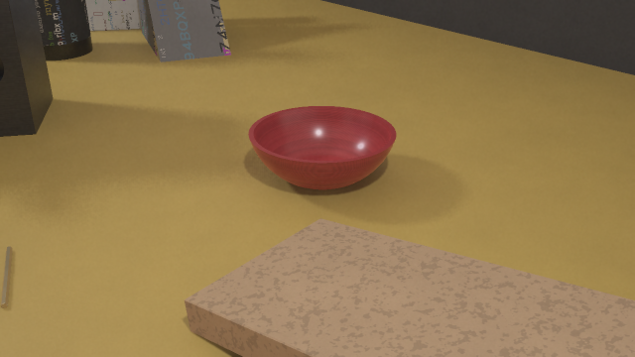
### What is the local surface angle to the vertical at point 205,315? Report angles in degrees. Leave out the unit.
1

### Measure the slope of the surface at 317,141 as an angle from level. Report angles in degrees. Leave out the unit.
46

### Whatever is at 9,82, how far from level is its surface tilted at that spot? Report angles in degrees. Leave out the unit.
90

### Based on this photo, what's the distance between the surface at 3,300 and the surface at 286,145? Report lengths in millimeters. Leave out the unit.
195

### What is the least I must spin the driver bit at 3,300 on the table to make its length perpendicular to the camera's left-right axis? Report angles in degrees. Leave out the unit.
20

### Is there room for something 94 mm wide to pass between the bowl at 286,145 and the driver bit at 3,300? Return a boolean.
True

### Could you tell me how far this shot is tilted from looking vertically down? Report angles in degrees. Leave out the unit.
63

